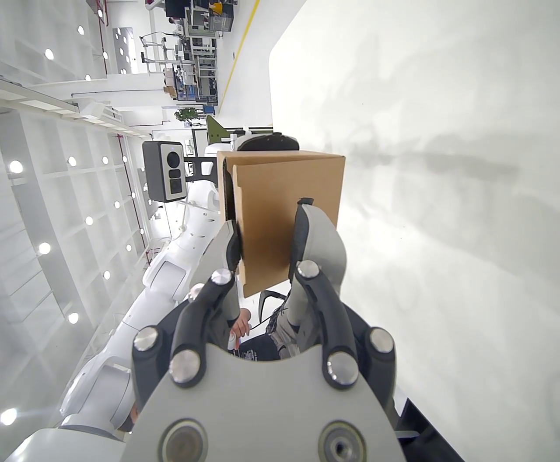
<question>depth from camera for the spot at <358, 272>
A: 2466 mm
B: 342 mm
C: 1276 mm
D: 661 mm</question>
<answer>B</answer>
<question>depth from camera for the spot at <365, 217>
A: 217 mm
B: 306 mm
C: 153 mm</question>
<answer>B</answer>
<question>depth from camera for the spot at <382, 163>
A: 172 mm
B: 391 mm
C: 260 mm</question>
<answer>C</answer>
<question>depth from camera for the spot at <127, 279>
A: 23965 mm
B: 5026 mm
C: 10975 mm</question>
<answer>B</answer>
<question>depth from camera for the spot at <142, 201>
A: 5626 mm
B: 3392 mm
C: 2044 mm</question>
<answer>A</answer>
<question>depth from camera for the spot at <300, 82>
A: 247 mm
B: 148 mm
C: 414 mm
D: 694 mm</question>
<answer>C</answer>
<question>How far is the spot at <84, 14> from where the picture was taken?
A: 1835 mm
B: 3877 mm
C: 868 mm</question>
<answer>B</answer>
